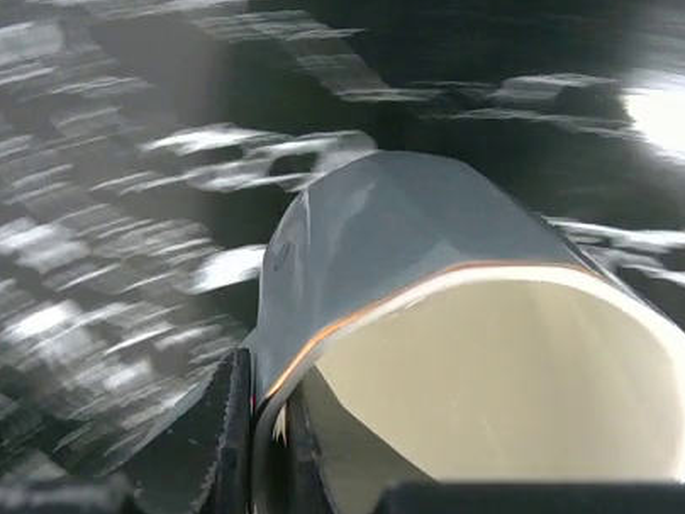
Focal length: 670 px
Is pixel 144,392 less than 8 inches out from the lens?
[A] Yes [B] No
B
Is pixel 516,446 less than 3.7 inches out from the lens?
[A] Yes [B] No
B
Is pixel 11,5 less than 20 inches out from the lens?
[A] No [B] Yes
B
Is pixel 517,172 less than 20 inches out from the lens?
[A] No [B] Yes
B
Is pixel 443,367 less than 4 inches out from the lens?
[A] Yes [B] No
B
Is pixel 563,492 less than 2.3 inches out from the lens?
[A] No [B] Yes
B
